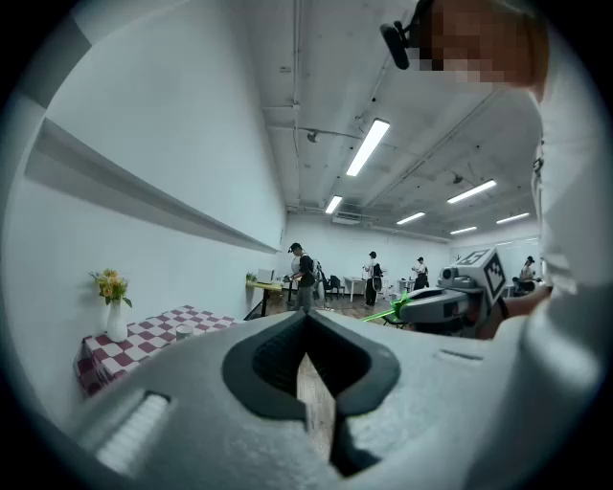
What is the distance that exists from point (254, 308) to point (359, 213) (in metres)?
4.473

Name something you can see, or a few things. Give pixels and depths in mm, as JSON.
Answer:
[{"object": "cup", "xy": [183, 330], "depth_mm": 498}]

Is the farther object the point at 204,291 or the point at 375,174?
the point at 375,174

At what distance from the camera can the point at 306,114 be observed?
1662mm

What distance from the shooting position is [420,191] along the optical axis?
3.663 metres

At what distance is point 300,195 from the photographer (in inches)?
174.31

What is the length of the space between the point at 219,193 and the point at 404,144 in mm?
2969

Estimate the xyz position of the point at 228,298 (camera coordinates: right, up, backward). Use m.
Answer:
(-1.008, -0.717, -1.679)

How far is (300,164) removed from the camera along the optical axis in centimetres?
299.9

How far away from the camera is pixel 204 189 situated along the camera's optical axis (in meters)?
0.851

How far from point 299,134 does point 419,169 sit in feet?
9.628

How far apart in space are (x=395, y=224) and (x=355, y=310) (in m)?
3.622

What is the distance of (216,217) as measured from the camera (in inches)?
42.28

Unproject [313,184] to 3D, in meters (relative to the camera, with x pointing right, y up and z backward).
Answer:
(0.204, 1.604, -3.760)

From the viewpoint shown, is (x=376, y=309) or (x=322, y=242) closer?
(x=376, y=309)

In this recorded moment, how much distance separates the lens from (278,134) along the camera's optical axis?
2040 mm

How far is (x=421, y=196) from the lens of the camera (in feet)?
12.703

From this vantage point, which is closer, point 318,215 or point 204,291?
point 204,291
